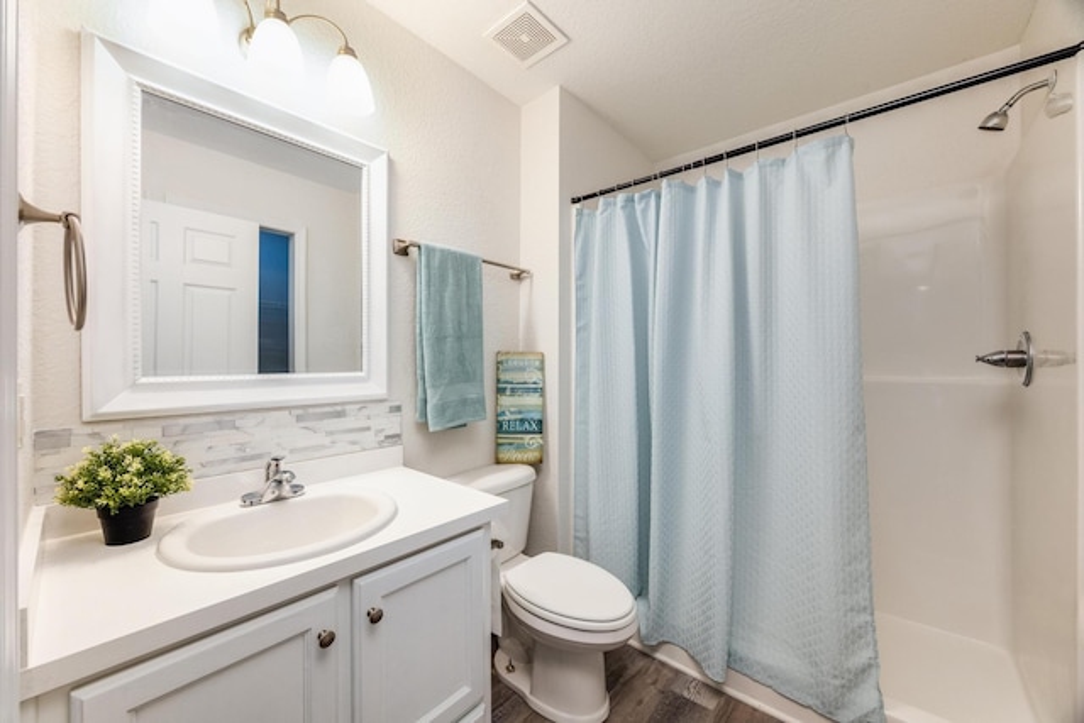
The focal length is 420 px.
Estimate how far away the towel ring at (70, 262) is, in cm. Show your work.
Edge pixels: (19, 194), (85, 322)
True span ~ 21.1 cm
Span in the image = sqrt((85 - 19)**2 + (322 - 194)**2) = 144 px
Depth = focal length * true span / span in the image = 420 * 21.1 / 144 = 61.5 cm
